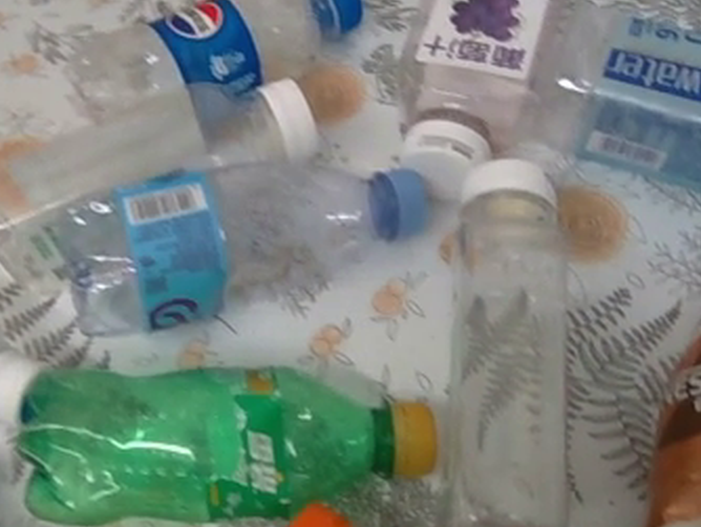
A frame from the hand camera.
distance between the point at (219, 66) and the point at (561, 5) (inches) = 7
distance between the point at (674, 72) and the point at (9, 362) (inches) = 12
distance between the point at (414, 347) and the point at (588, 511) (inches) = 4
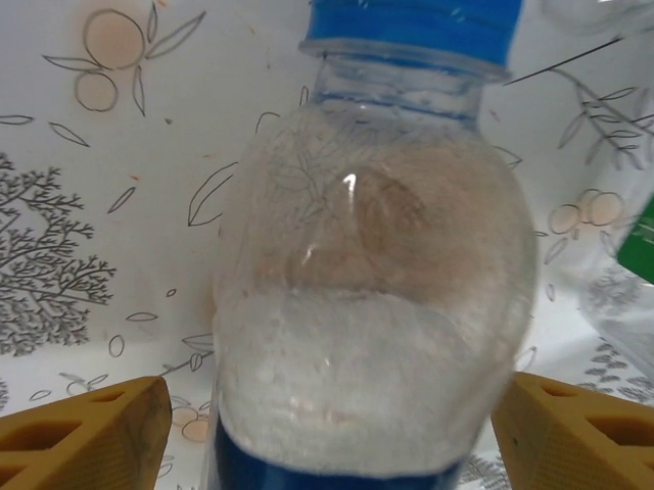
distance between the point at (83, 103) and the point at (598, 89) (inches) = 4
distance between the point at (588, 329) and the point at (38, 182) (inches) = 6
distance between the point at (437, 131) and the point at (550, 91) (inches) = 1
